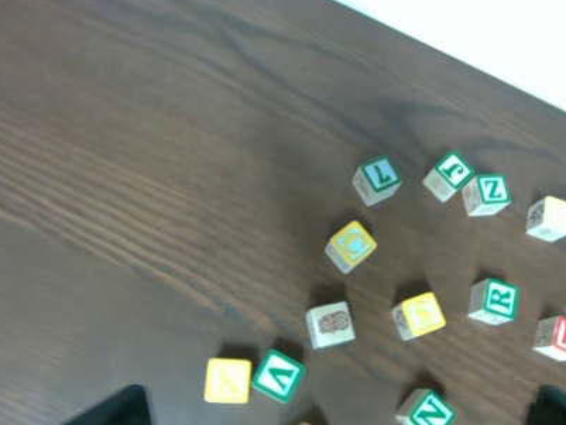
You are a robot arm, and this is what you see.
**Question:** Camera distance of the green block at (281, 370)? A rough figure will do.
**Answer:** 34 centimetres

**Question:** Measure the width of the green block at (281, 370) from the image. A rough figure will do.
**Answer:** 3 centimetres

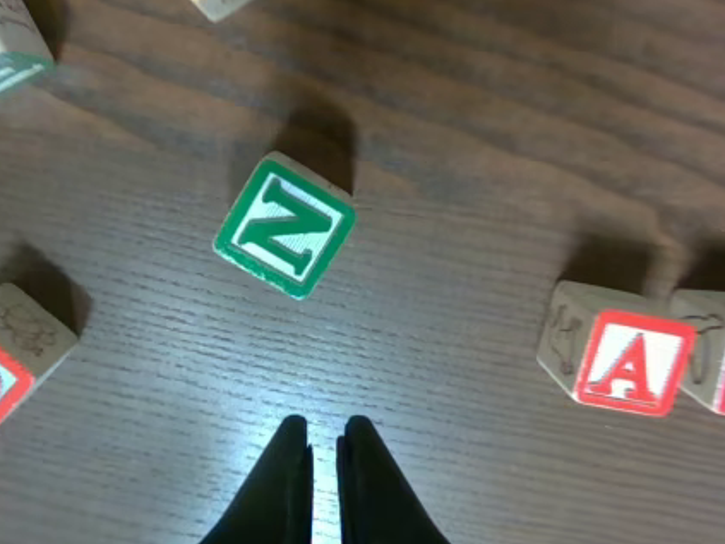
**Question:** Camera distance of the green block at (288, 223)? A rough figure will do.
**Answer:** 15 centimetres

